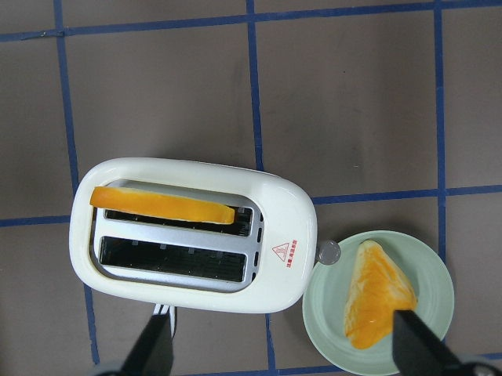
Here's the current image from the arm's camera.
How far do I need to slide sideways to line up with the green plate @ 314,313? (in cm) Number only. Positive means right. 7.0
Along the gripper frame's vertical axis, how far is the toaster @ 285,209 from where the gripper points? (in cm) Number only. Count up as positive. 2.1
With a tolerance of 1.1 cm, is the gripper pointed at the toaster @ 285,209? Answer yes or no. no
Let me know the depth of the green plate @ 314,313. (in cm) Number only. 49.1
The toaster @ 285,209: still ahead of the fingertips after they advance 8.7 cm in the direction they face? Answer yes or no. yes
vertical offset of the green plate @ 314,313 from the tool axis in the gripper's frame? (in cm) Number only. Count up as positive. -14.7
